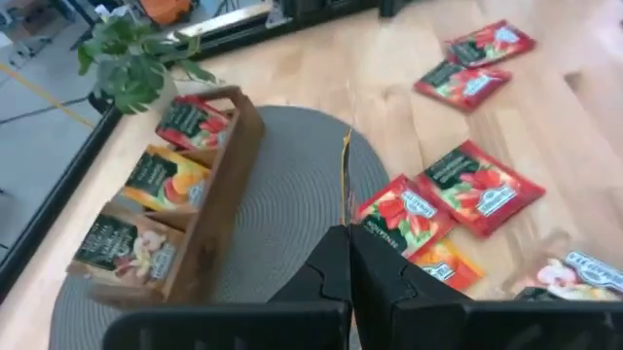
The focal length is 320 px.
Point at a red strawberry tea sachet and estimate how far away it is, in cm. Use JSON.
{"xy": [399, 215], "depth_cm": 26.0}
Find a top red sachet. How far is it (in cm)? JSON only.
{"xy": [498, 42], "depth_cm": 35.2}
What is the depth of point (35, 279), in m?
0.374
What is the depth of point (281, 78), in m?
0.466
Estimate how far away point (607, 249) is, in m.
0.206
